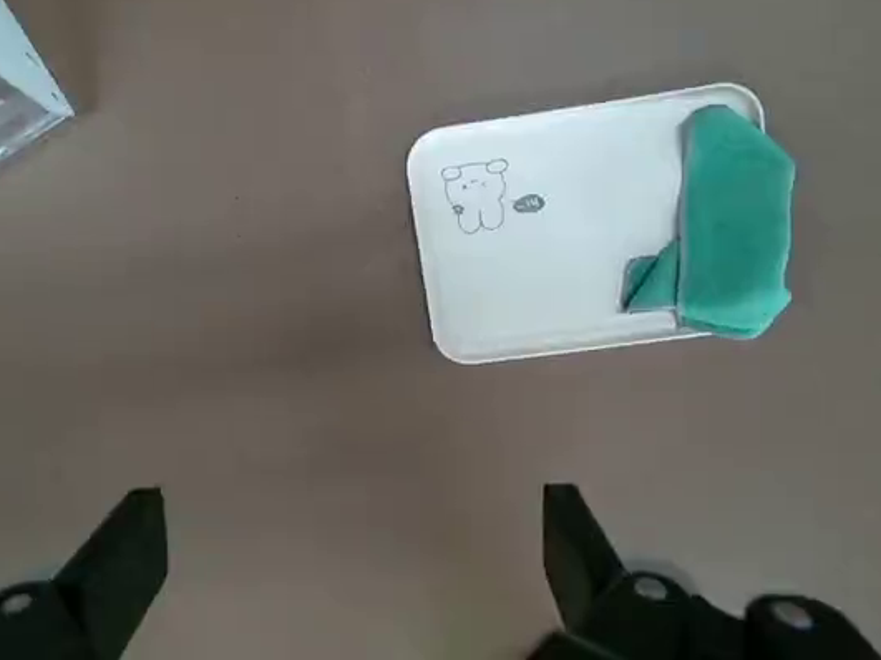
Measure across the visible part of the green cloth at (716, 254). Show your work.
True size: about 18.4 cm
Endpoints: (695, 330), (754, 125)
Size in pixels = sqrt((754 - 695)^2 + (330 - 125)^2) = 213 px
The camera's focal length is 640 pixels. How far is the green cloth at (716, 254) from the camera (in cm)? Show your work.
Distance from the camera = focal length * true size / size in pixels = 640 * 18.4 / 213 = 55.3 cm
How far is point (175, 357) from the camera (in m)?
0.64
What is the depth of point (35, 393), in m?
0.67
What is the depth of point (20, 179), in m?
0.62
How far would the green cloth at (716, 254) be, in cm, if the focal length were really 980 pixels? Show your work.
Distance from the camera = focal length * true size / size in pixels = 980 * 18.4 / 213 = 84.7 cm
